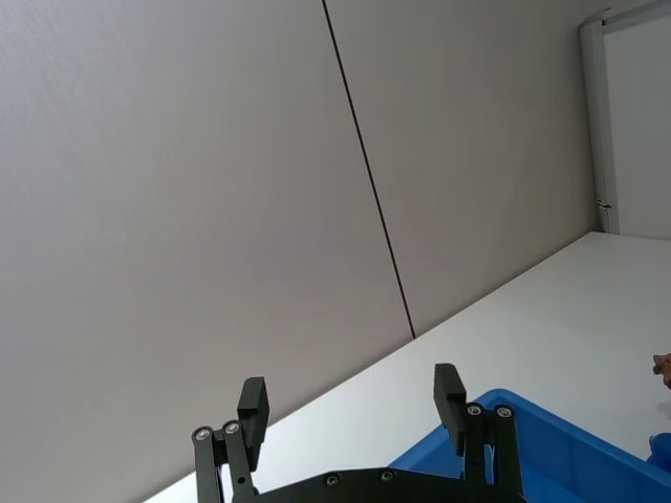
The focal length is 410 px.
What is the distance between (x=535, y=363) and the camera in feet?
1.58

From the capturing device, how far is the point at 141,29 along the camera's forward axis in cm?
40.2

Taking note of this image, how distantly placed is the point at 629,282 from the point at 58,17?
0.75 meters

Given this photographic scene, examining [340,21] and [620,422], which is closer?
[620,422]

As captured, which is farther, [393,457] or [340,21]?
[340,21]

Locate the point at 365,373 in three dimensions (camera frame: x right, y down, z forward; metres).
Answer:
(0.037, 0.169, 0.546)

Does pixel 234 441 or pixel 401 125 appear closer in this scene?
pixel 234 441

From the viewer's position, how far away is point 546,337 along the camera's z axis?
51.9cm

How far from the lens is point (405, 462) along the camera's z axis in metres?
0.32

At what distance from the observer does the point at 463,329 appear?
0.58 metres

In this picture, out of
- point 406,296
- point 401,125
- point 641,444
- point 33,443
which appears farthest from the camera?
point 406,296

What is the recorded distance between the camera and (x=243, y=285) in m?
0.49

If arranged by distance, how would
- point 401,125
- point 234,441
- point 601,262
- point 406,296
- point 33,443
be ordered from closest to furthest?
point 234,441 → point 33,443 → point 401,125 → point 406,296 → point 601,262

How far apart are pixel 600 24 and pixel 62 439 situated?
0.90 meters

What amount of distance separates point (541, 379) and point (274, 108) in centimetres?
42.8

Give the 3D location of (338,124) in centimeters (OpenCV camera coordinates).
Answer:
(0.1, -15.0, 51.1)

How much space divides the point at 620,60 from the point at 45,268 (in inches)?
31.67

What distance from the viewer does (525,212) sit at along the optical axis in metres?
0.68

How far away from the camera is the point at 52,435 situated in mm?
419

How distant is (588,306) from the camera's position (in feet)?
1.82

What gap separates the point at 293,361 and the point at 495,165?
16.52 inches

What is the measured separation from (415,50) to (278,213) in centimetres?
28.4

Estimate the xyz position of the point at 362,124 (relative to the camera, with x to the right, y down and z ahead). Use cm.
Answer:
(3.2, -15.5, 52.6)
